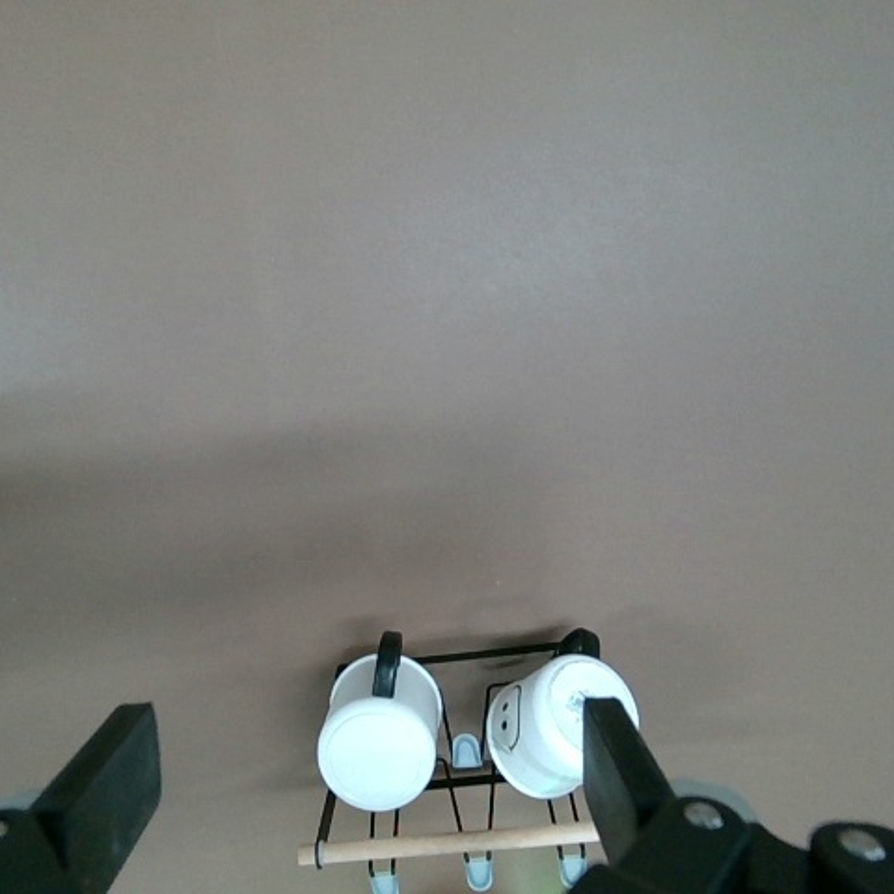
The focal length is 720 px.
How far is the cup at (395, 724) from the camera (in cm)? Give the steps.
Actual size ≈ 8.2 cm
Edges: (331, 708), (435, 735)
Size in pixels = √((435 − 331)² + (735 − 708)²) = 107 px
Distance = focal length × actual size / size in pixels = 720 × 8.2 / 107 = 55.2 cm
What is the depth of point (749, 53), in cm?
57.0
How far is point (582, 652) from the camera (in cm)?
58.4
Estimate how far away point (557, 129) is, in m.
0.583
